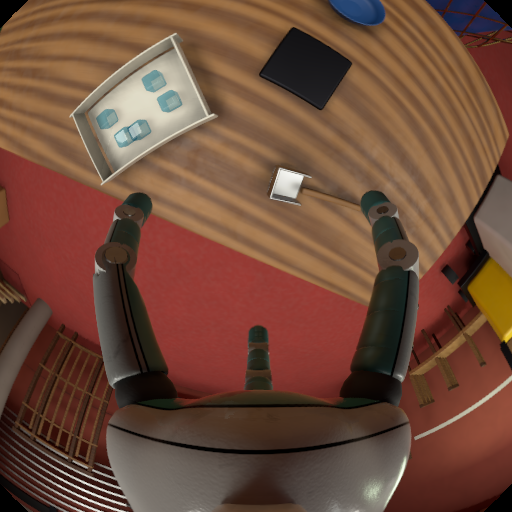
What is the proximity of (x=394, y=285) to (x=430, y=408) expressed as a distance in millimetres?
4248

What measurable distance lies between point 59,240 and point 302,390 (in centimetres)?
393.3

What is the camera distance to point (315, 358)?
224.4 centimetres

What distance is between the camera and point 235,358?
2.185 metres

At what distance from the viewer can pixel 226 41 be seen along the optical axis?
0.662ft

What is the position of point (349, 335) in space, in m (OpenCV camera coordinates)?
(1.023, 0.870, 1.986)

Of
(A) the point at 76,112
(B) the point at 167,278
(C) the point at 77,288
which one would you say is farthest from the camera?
(C) the point at 77,288

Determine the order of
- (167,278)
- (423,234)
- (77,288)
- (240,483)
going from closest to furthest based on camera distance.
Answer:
(240,483)
(423,234)
(167,278)
(77,288)

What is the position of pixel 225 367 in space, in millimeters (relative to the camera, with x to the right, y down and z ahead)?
(-386, 1412, 2335)

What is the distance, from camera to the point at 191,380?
266.5 centimetres

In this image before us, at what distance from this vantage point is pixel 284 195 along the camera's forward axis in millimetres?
355

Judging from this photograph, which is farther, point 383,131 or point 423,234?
point 423,234

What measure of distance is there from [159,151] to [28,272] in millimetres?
3042

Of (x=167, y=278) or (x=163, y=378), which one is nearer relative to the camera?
(x=163, y=378)

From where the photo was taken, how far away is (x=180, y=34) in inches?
7.24

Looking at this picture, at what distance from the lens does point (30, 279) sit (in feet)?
5.098

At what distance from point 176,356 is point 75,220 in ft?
6.207

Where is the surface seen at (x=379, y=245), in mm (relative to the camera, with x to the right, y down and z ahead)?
(53, -4, 78)

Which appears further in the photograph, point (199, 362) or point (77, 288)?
point (199, 362)

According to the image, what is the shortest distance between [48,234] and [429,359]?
454.6 centimetres

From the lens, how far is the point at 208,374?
2.489 metres

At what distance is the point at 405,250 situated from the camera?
64 mm

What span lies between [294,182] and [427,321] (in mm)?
2985
